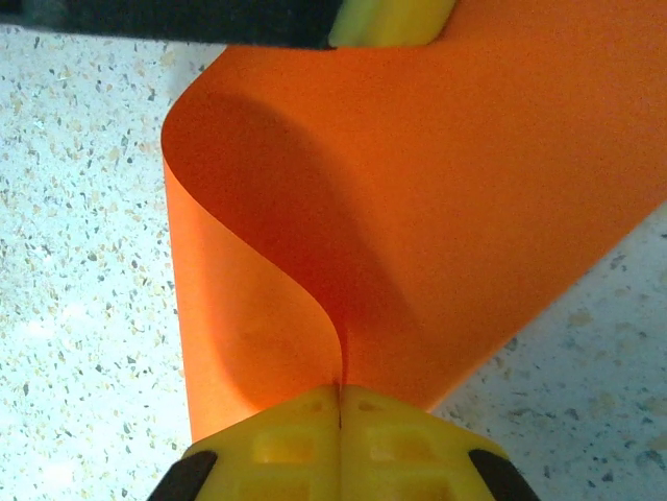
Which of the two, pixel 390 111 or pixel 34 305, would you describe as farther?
pixel 34 305

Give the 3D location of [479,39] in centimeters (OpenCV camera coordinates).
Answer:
(2.8, -4.2, 7.9)

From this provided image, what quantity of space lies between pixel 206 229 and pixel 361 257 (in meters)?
0.04

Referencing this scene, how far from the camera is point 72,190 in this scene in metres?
0.14

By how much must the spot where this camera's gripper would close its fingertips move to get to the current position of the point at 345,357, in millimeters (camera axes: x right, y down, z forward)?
(1, -10, 6)

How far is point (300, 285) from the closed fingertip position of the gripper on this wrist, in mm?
30

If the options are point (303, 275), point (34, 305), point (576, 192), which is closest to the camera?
point (576, 192)

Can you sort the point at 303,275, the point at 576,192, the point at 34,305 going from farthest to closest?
the point at 34,305
the point at 303,275
the point at 576,192

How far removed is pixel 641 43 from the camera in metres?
0.07

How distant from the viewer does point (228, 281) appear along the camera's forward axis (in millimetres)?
108

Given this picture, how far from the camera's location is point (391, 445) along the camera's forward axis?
0.07 m

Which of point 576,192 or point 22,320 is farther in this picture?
point 22,320

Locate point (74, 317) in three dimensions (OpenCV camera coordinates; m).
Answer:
(-0.095, 0.023, 0.147)

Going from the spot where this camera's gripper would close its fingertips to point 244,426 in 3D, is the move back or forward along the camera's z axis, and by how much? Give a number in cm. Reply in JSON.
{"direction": "back", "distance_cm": 2.2}

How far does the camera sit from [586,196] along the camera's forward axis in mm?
75

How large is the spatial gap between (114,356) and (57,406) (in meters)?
0.04

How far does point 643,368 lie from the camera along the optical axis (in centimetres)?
7.6

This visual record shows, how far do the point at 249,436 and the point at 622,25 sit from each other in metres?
0.10

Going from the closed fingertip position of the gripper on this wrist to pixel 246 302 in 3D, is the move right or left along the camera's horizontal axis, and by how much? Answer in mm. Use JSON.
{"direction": "left", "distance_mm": 24}

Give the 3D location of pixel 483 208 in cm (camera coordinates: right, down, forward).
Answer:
(3.0, -0.9, 8.3)

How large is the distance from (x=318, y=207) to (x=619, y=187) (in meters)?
0.06

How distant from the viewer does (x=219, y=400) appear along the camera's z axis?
4.41 inches

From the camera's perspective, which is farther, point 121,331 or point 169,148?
point 121,331

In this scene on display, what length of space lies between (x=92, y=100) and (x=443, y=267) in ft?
0.41

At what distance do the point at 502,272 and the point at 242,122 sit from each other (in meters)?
0.07

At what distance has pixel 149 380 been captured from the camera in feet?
0.44

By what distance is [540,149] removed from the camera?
7.7 cm
